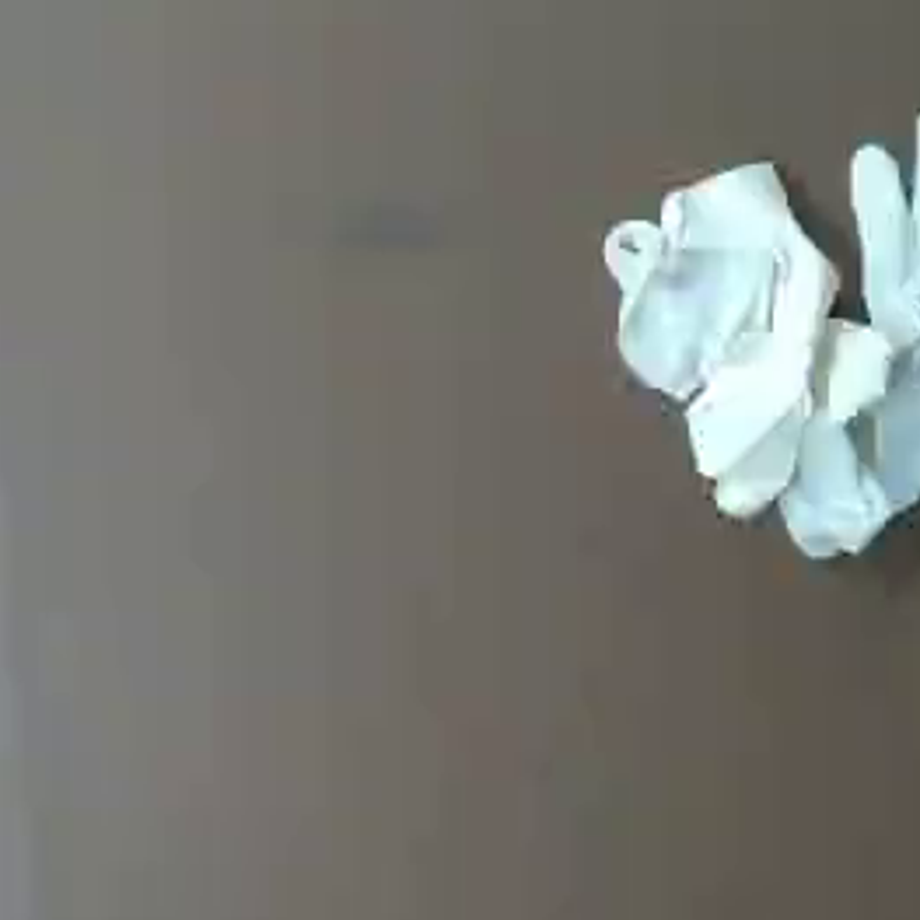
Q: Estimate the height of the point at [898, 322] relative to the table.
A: 1.8 cm
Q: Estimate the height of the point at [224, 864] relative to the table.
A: 0.0 cm
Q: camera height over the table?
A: 59.2 cm
